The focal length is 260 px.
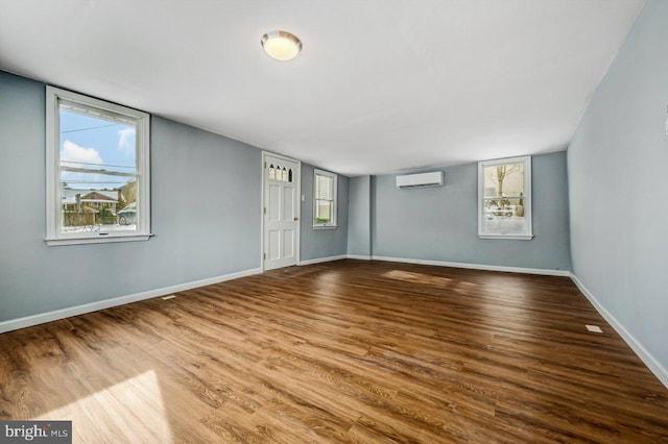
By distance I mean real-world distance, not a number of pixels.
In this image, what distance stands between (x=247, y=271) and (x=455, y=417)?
405 centimetres

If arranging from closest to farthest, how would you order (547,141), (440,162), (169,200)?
(169,200) → (547,141) → (440,162)

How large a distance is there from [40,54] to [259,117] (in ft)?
6.48

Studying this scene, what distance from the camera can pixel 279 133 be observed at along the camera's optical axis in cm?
417

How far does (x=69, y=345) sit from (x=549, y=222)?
6.99 metres

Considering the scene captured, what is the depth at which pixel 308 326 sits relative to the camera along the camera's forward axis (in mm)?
2492

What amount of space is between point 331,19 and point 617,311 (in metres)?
3.49

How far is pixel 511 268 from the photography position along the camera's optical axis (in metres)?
5.36

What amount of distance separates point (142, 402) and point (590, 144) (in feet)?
15.9

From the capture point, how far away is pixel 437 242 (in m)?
6.22

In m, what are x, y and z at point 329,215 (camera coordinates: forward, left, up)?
(7.01, 0.13, 0.18)

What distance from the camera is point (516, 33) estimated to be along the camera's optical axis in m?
1.94

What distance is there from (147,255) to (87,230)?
67cm

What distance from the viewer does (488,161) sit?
5.56 meters

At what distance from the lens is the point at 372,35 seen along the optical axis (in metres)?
1.97

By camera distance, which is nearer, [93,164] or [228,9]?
[228,9]

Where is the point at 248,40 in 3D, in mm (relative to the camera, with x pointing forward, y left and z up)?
(2018, 661, 1416)

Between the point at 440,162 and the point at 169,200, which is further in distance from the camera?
the point at 440,162

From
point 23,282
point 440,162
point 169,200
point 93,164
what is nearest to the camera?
point 23,282

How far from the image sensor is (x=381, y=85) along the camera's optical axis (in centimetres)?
269

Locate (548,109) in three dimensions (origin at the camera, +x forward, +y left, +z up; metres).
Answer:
(3.19, -2.64, 1.38)

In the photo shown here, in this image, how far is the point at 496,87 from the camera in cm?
268

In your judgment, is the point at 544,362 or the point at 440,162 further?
the point at 440,162
